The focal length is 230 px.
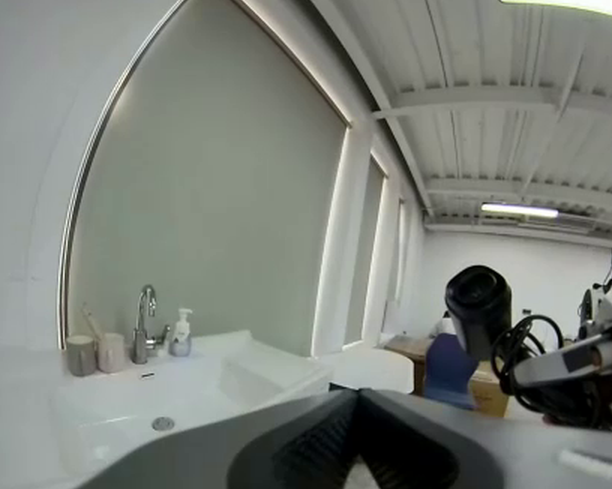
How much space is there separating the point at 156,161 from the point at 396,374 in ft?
5.628

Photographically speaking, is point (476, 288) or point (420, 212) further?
point (420, 212)

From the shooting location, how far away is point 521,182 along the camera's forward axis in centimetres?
226.8

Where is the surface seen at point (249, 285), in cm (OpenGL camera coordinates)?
(-31.6, -22.3, -124.8)

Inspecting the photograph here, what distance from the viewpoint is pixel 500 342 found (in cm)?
17.2

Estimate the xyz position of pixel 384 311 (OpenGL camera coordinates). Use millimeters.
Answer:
(927, -786, -2483)

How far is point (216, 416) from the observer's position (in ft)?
1.965

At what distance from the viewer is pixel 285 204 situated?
147.5cm

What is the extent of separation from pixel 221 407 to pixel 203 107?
1.256m

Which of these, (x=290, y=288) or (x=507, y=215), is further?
(x=507, y=215)

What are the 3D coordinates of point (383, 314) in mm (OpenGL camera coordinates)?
(896, -811, -2447)

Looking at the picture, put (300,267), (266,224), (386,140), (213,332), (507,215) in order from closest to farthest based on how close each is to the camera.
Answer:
1. (213,332)
2. (266,224)
3. (300,267)
4. (386,140)
5. (507,215)

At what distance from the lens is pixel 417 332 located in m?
3.910

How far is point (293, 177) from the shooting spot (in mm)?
1523

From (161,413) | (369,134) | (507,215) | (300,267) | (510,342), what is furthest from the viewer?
(507,215)

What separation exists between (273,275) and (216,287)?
395 millimetres

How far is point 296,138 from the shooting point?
4.994 feet

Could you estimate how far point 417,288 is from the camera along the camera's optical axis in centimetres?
412.4

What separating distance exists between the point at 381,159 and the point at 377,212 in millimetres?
621

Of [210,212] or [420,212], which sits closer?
[210,212]

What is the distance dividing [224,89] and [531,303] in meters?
5.134

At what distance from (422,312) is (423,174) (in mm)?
2647

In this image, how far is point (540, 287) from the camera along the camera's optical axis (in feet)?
9.021
